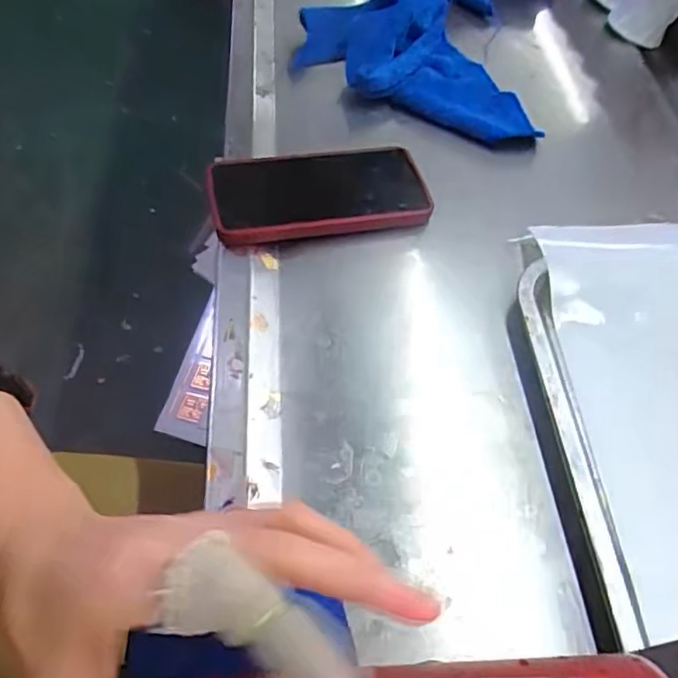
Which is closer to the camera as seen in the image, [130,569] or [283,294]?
[130,569]

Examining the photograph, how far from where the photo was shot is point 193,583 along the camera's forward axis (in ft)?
0.585

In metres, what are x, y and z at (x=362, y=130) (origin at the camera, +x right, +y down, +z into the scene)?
(0.021, -0.197, 0.579)

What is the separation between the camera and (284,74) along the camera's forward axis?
0.596m

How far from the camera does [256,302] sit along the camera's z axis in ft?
1.364

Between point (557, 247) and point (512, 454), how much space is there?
17.3 centimetres

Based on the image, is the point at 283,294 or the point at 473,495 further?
the point at 283,294

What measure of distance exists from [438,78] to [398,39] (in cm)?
6.3

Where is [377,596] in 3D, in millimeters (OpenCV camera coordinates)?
(13, 86, 202)

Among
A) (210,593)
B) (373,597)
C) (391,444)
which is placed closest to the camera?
(210,593)

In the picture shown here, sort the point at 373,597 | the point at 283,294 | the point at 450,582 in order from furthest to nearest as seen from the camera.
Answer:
the point at 283,294 → the point at 450,582 → the point at 373,597

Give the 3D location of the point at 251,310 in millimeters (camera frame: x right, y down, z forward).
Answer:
(-61, -19, 409)

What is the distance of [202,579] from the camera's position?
0.587ft

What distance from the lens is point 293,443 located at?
0.363 meters

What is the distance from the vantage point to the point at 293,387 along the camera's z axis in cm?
38.6

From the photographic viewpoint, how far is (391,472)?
359mm

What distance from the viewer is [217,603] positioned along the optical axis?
17.8cm

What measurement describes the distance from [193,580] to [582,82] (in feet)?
2.338

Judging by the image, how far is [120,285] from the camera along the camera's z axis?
1312 mm

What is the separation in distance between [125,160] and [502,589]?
5.339 feet

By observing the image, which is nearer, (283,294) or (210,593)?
(210,593)

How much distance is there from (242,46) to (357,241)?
16.50 inches

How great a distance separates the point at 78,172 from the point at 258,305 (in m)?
1.542
